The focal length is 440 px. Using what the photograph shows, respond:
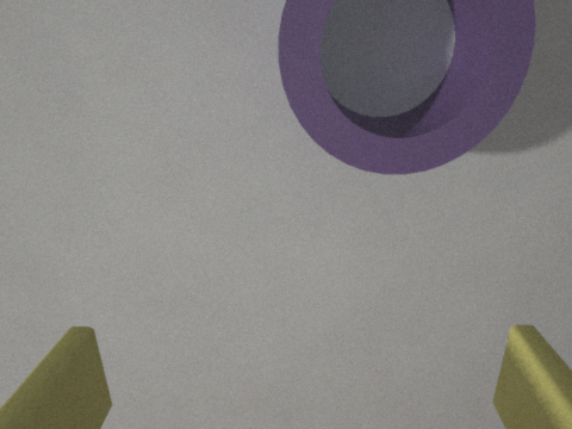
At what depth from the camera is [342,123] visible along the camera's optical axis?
201mm

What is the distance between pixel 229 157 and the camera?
0.258m

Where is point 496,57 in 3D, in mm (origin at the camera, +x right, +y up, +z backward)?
(93, 69, -188)

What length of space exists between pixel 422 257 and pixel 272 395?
0.156 metres

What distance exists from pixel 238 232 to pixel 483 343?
0.198m

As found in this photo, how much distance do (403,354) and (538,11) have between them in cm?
23.6

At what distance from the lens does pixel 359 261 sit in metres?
0.286

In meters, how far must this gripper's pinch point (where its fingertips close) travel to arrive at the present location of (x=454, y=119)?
0.154

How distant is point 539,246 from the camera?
28.1 cm

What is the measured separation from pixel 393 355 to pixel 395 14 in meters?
0.230

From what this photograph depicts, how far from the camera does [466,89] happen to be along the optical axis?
0.206 m

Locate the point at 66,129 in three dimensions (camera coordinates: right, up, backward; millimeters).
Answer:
(-122, 47, -252)

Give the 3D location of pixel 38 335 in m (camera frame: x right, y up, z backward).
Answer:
(-0.169, -0.083, -0.311)

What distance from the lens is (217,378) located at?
0.327m

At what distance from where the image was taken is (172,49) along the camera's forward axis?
0.234m

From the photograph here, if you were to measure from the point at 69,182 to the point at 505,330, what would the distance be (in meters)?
0.308

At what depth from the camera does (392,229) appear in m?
0.277

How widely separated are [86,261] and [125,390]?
0.361 feet

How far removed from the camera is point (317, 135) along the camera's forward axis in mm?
203
